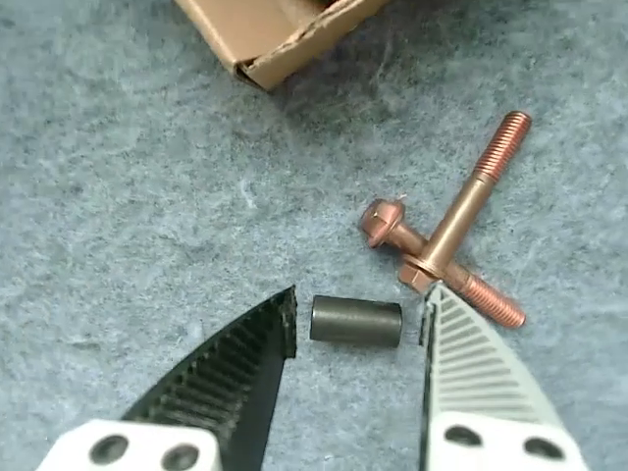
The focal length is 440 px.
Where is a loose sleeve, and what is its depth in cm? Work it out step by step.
Position in the image: (356, 321)
Edge pixels: (311, 317), (401, 327)
Apparent size = √((401 - 311)² + (327 - 317)²) = 91 px
True size ≈ 3.4 cm
Depth = focal length × true size / apparent size = 440 × 3.4 / 91 = 16.4 cm
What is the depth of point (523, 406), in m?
0.082
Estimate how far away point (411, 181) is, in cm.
17.1
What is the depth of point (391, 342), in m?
0.169
